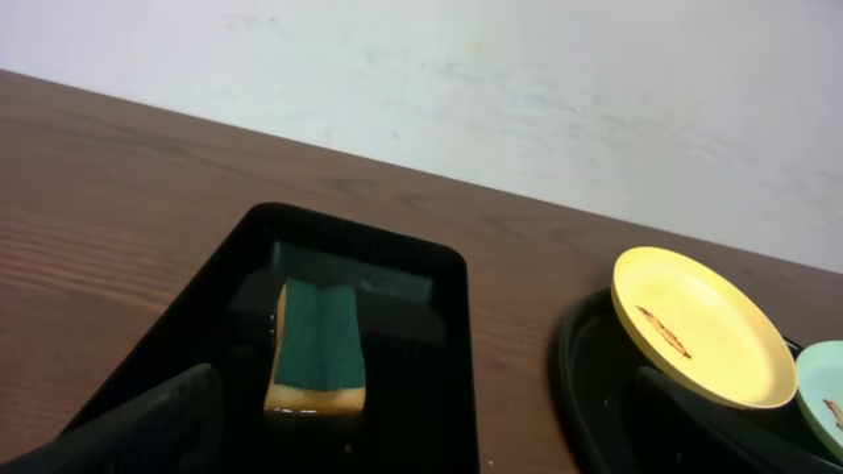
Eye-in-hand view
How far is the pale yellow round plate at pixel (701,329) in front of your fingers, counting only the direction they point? 268 mm.
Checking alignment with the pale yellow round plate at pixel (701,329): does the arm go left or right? Right.
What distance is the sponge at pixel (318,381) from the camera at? 241 mm.
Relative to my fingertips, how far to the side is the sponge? 60 mm to the left.
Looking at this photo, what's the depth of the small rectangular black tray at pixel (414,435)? 260 mm.
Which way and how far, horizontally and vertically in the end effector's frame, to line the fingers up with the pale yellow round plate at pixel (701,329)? 275 mm to the right, 196 mm down.
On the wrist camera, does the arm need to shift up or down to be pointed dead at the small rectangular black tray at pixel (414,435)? Down.
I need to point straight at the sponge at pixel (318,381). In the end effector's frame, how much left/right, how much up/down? 60 mm to the left, 107 mm down.
